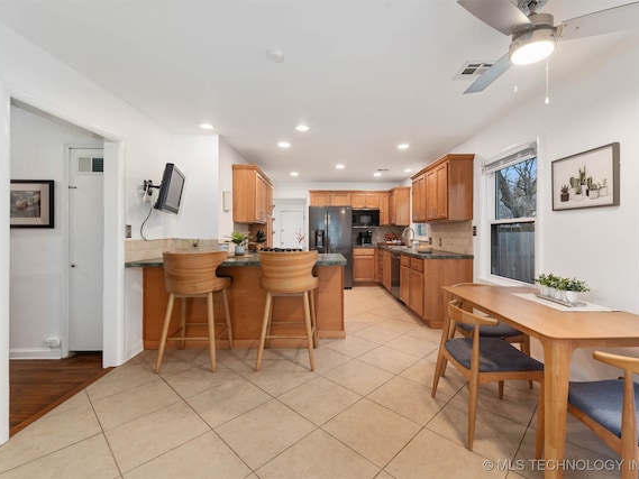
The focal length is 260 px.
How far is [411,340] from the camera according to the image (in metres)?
2.93

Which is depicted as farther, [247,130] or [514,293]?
[247,130]

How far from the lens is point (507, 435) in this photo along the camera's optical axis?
59.8 inches

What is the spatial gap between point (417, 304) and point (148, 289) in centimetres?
326

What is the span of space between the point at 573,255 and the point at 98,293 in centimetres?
434

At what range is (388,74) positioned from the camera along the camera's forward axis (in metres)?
2.04

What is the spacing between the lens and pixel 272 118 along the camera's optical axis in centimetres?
290

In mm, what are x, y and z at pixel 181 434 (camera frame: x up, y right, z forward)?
(-1176, -824, 1610)

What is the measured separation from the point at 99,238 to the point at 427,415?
10.8ft

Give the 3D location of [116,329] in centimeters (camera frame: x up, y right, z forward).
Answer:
(-83, -186, 249)

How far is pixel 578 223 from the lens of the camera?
6.52 ft

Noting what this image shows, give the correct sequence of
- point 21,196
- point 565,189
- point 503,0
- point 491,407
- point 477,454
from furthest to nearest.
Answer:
point 21,196
point 565,189
point 491,407
point 477,454
point 503,0

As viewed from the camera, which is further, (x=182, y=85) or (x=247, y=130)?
(x=247, y=130)

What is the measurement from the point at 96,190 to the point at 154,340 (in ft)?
5.39

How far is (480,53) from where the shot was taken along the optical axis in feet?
5.82

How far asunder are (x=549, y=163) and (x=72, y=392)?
14.2ft

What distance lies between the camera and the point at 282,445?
1.50 meters

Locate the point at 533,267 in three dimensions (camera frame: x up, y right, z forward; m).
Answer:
(-0.28, 2.12, 2.49)

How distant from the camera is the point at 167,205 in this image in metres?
2.79

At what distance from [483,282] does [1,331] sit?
415 centimetres

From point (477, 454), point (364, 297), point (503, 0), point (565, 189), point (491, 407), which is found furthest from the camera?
point (364, 297)

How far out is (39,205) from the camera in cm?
261

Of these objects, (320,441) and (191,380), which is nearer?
(320,441)
